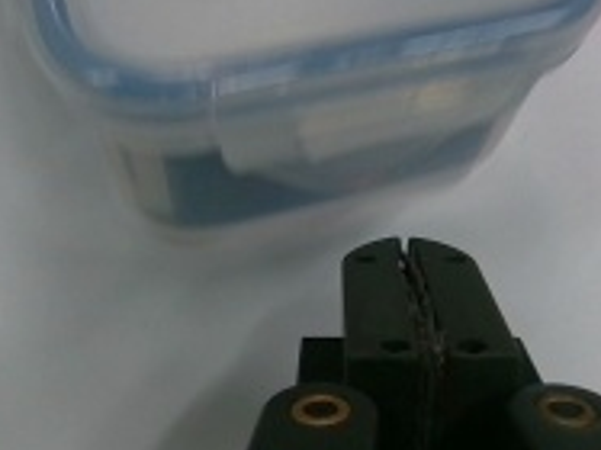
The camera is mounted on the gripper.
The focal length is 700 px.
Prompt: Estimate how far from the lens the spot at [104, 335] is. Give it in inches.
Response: 5.4 inches

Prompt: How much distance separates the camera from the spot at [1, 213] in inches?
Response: 5.9 inches

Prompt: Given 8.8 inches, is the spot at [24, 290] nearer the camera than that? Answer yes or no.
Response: yes

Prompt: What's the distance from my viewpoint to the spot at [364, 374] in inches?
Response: 2.9 inches

